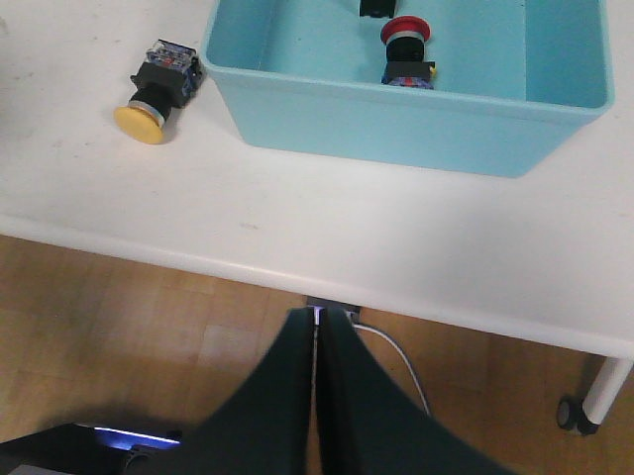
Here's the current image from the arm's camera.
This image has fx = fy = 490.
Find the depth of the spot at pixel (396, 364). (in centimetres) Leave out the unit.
106.4
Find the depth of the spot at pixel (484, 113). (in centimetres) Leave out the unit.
28.7
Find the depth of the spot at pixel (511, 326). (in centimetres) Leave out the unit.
33.3
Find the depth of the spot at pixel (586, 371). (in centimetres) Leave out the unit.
105.9
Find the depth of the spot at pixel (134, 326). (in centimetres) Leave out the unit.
106.1
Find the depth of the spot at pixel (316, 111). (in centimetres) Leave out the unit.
31.4
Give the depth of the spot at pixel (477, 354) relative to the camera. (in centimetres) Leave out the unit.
106.6
